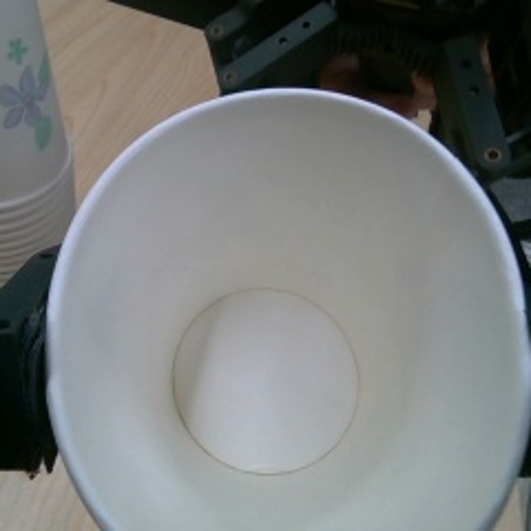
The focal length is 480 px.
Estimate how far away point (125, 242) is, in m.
0.087
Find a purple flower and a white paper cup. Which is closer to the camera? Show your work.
Purple flower: pixel (18, 98), depth ≈ 17.1 cm
White paper cup: pixel (290, 359), depth ≈ 12.2 cm
Compare the depths: 12.2 < 17.1
Closer: white paper cup
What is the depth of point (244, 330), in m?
0.128
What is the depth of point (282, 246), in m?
0.112
